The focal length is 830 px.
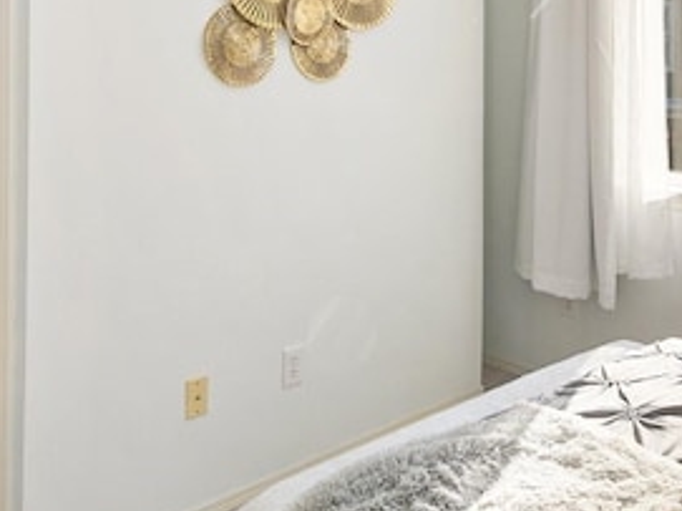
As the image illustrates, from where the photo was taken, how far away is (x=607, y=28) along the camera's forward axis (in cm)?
273

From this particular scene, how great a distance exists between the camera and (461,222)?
10.2 ft

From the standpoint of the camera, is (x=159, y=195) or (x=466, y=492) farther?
(x=159, y=195)

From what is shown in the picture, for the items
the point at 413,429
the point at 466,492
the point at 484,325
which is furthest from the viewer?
the point at 484,325

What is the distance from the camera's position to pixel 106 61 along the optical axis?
6.84 feet

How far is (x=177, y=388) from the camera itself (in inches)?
93.0

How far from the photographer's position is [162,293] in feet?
7.51

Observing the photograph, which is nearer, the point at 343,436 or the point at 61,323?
the point at 61,323

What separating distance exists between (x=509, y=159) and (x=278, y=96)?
124 centimetres

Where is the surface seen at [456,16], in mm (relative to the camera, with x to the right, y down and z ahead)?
(426, -874, 2957)

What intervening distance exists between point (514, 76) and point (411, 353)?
3.87ft

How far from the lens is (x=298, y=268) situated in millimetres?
2599

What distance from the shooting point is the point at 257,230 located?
2479 millimetres

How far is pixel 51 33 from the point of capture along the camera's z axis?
1.98 m

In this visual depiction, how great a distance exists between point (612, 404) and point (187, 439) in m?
1.32

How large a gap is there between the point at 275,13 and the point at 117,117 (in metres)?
0.58

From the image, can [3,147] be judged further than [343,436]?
No

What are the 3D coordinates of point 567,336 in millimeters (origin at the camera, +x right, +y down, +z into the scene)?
(898, 315, 3241)

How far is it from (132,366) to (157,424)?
19 centimetres

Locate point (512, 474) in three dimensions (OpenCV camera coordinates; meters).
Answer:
(0.25, 0.32, 1.23)

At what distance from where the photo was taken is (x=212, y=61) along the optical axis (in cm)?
228

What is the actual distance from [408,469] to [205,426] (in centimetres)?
130

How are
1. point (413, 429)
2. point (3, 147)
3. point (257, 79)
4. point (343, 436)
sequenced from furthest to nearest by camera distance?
point (343, 436) → point (257, 79) → point (3, 147) → point (413, 429)
